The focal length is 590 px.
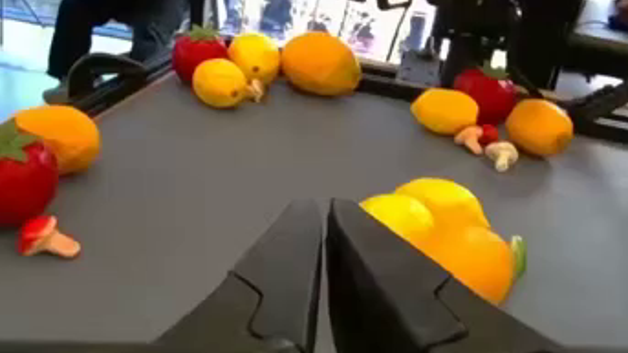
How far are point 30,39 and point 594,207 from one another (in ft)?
11.79

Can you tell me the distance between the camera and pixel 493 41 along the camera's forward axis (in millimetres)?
705

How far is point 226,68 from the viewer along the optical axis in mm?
632

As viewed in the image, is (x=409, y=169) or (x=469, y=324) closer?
(x=469, y=324)

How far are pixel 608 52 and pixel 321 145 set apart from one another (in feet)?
2.10

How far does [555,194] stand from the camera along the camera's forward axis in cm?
56.8

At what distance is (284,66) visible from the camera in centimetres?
71.5

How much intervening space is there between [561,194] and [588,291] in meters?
0.15

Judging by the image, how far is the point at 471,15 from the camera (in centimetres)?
67.2

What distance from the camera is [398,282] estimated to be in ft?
0.24

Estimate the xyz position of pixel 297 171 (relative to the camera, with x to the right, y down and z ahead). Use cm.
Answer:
(-1.6, -0.6, 53.4)

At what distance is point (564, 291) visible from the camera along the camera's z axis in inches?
16.98

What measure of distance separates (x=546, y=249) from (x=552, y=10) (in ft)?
2.11

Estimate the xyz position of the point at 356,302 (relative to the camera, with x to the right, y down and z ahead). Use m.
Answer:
(0.005, 0.017, 0.082)

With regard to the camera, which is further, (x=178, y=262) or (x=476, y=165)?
(x=476, y=165)

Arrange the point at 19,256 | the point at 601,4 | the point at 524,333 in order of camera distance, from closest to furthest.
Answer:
the point at 524,333 < the point at 19,256 < the point at 601,4

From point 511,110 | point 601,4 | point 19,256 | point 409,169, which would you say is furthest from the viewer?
point 601,4

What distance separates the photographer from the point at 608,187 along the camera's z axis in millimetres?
599

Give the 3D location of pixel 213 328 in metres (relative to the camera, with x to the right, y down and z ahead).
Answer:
(-0.010, 0.015, 0.062)

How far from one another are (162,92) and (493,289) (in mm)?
437

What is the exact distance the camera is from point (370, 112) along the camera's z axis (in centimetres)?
69.6

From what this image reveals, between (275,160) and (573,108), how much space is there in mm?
395

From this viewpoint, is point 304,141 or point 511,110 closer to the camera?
point 304,141
